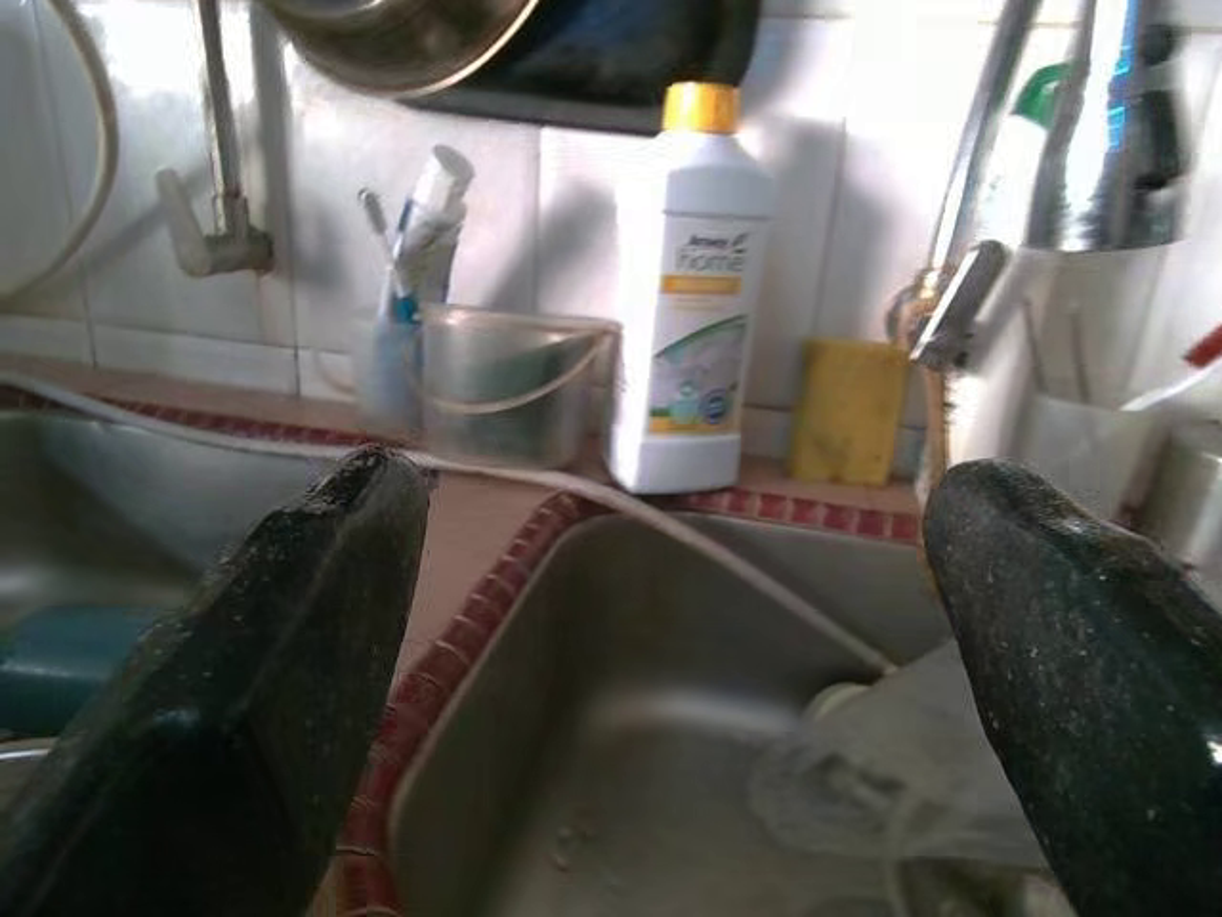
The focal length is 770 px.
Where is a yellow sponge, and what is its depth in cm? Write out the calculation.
Position in the image: (846, 421)
Edge pixels: (838, 480), (859, 343)
Apparent size = √((859 - 838)² + (480 - 343)²) = 139 px
Actual size ≈ 8.8 cm
Depth = focal length × actual size / apparent size = 770 × 8.8 / 139 = 48.7 cm
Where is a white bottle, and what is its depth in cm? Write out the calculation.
Position in the image: (697, 211)
Edge pixels: (682, 492), (702, 85)
Apparent size = √((702 - 682)² + (492 - 85)²) = 407 px
Actual size ≈ 22.3 cm
Depth = focal length × actual size / apparent size = 770 × 22.3 / 407 = 42.2 cm
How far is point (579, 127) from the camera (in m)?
0.485
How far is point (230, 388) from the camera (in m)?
0.597
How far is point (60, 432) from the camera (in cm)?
54.8
